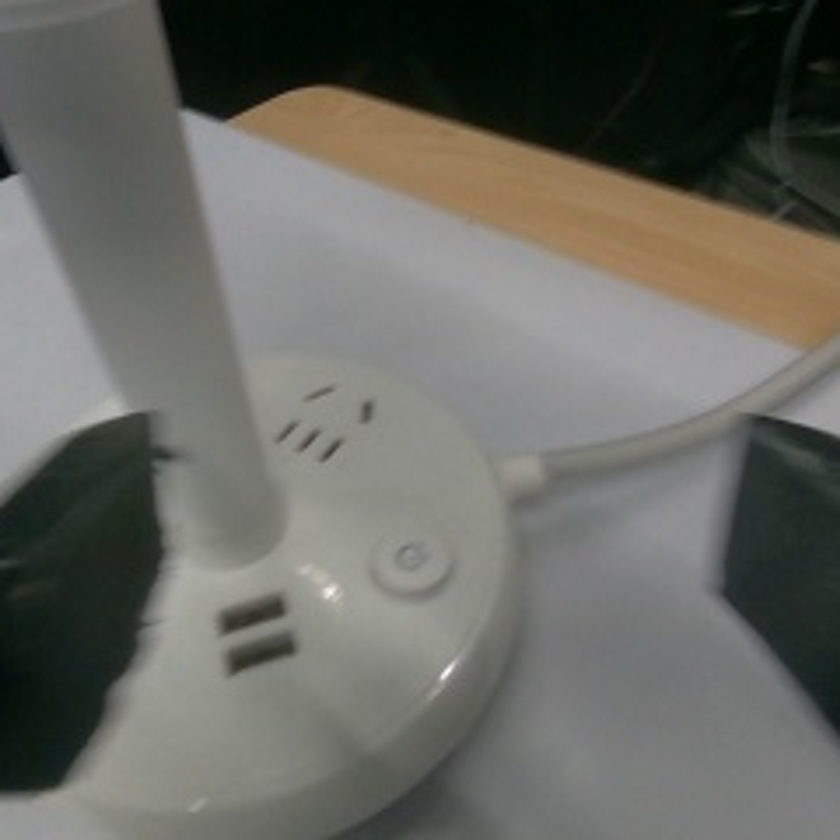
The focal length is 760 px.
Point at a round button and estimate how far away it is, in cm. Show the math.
Pixel: (411, 558)
Endpoints: (372, 565), (449, 565)
Size in pixels = 449 - 372 = 77 px
Real size ≈ 1.5 cm
Distance from the camera = focal length * real size / size in pixels = 760 * 1.5 / 77 = 14.8 cm
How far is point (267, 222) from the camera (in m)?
0.31
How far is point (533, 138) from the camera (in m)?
1.37
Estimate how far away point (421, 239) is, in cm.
29.0
